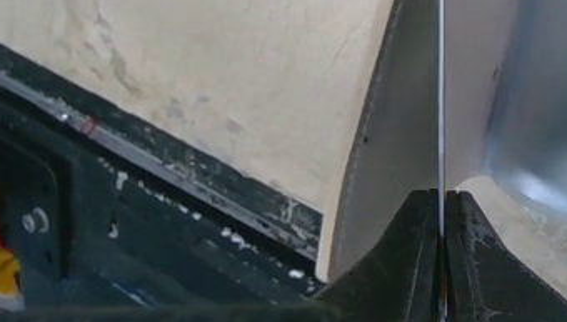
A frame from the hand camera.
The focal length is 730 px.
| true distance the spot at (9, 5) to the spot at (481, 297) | 14 inches |
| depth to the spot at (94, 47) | 14 inches |
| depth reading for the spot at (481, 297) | 3 inches |
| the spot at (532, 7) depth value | 8 inches |
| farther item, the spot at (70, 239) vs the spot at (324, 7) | the spot at (70, 239) |
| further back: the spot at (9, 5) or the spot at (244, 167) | the spot at (9, 5) |
